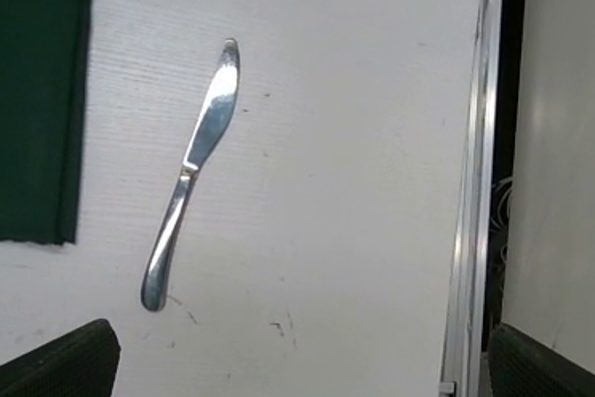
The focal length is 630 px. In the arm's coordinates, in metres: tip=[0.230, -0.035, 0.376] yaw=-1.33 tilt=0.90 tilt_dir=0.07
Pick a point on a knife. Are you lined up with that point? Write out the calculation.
Knife: pixel (189, 176)
Spot straight below the gripper: (227, 284)
Offset right in the image ≈ -0.031 m
Offset up in the image ≈ 0.085 m
Image right, in the arm's axes = (cos(yaw), sin(yaw)) = (cos(-1.33), sin(-1.33)) = (0.238, -0.971)
Image up, in the arm's axes = (-sin(yaw), cos(yaw)) = (0.971, 0.238)
Move = offset right × image right + offset up × image up = -0.031 × (0.238, -0.971) + 0.085 × (0.971, 0.238) = (0.075, 0.050) m
New position = tip + move = (0.230, -0.035) + (0.075, 0.050) = (0.305, 0.015) m
Distance to move = √(0.075² + 0.050²) = 0.090 m
Lined up (within 0.02 m)? 0.090 ≥ 0.02, so no
